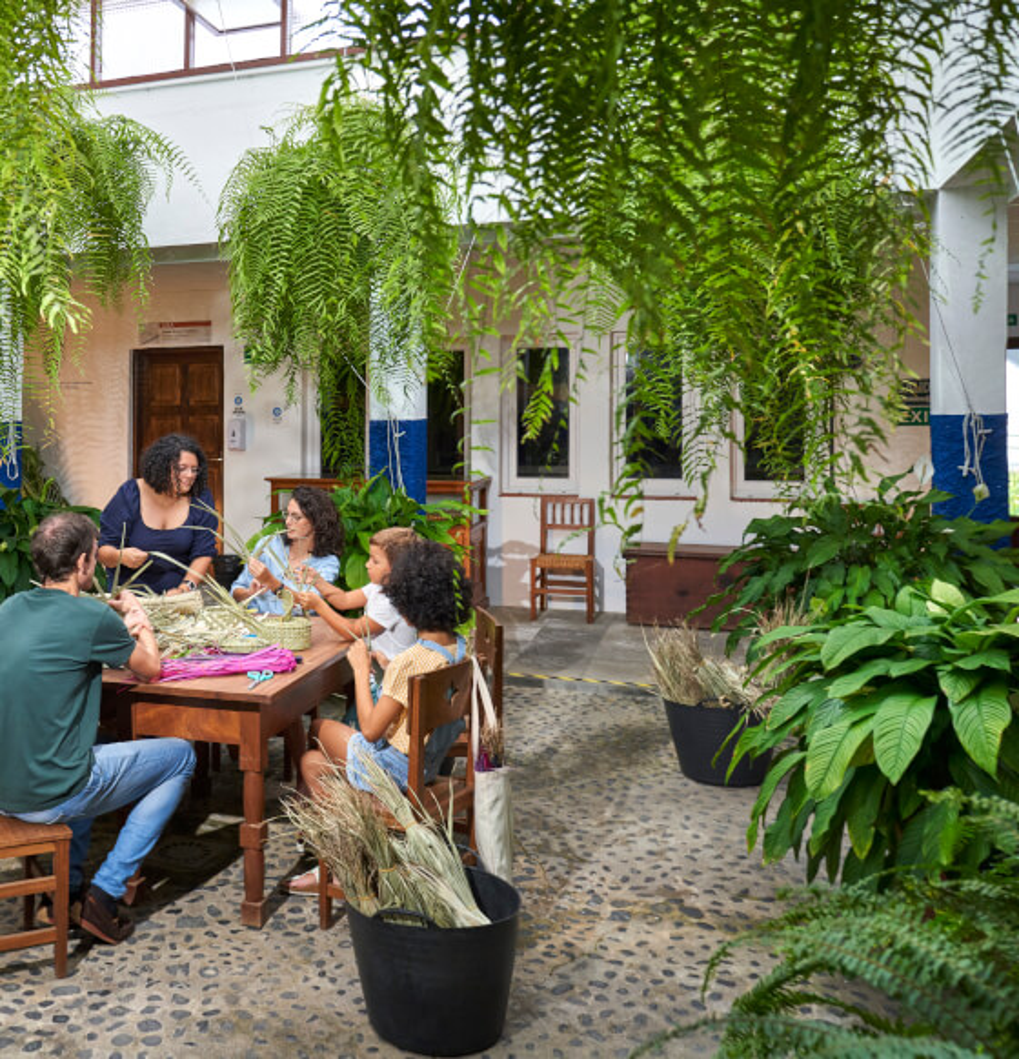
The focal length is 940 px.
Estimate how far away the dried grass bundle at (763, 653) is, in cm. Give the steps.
Edge pixels: (794, 600), (746, 677)
Real size ≈ 36.7 cm
Size in pixels = √((794 - 746)² + (677 - 600)²) = 91 px
Distance from the camera = focal length × real size / size in pixels = 940 × 36.7 / 91 = 379.1 cm
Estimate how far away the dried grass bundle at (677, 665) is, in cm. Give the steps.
Edge pixels: (668, 627), (688, 705)
Real size ≈ 33.6 cm
Size in pixels = √((688 - 668)² + (705 - 627)²) = 81 px
Distance from the camera = focal length × real size / size in pixels = 940 × 33.6 / 81 = 389.9 cm
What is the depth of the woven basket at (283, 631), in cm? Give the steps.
Edge pixels: (258, 632), (311, 633)
Real size ≈ 17.7 cm
Size in pixels = √((311 - 258)² + (633 - 632)²) = 53 px
Distance from the camera = focal length × real size / size in pixels = 940 × 17.7 / 53 = 313.9 cm
